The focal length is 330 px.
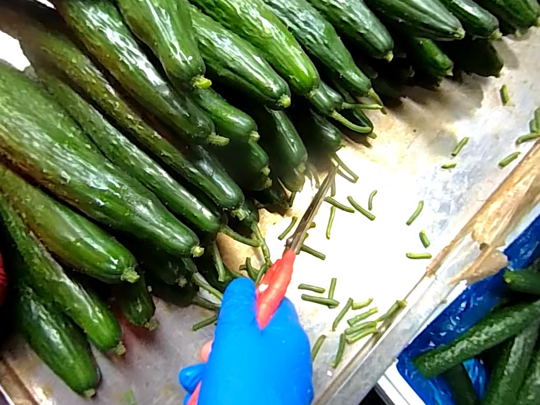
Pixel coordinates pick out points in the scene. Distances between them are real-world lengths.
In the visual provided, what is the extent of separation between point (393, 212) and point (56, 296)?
301 mm

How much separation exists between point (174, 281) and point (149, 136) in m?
0.109

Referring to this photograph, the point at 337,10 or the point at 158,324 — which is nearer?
the point at 337,10

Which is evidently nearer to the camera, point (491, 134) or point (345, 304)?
point (345, 304)

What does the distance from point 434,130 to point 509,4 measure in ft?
0.410

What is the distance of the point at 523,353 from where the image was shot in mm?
483

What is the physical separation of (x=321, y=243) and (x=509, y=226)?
0.181 m

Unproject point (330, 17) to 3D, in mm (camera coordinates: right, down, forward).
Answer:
(54, -163, 284)

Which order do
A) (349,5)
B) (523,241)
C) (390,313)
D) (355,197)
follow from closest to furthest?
(349,5)
(390,313)
(355,197)
(523,241)

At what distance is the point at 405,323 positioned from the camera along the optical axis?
28.7cm

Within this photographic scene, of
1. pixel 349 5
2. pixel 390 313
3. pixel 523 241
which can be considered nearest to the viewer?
pixel 349 5

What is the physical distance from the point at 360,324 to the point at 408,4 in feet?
0.918

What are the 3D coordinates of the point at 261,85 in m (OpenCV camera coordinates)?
(-0.005, -0.076, 0.212)

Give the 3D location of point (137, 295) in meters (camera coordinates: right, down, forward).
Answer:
(-0.098, 0.069, 0.249)

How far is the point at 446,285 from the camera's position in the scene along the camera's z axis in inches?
11.61

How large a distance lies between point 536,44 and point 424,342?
432 millimetres

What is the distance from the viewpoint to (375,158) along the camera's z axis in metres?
0.349

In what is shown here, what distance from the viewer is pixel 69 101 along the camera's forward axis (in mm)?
256

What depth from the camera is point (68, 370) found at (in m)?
0.271

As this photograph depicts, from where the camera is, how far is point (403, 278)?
1.029ft

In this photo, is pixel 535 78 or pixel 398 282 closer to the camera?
pixel 398 282

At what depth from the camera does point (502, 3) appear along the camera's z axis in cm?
26.9

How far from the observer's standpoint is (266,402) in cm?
15.3
